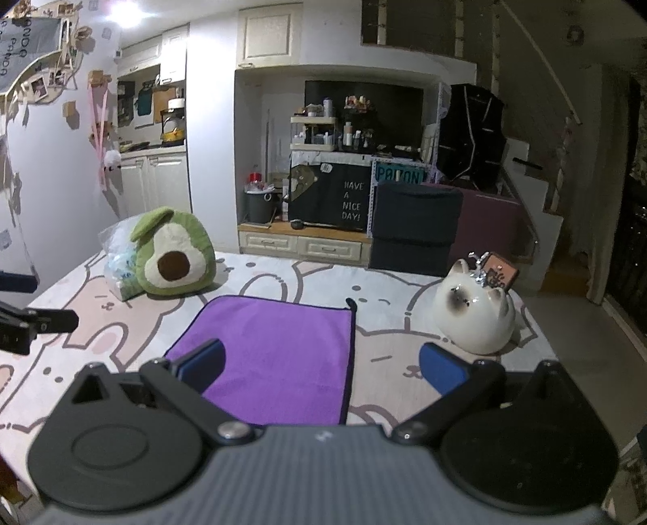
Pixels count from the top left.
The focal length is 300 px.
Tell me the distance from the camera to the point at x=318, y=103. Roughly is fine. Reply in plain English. The camera is 217 cm from the point at x=318, y=103.
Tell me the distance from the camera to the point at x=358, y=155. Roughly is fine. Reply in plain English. The camera is 202 cm from the point at x=358, y=155.
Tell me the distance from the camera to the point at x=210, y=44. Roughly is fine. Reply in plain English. The camera is 164 cm from the point at x=210, y=44.
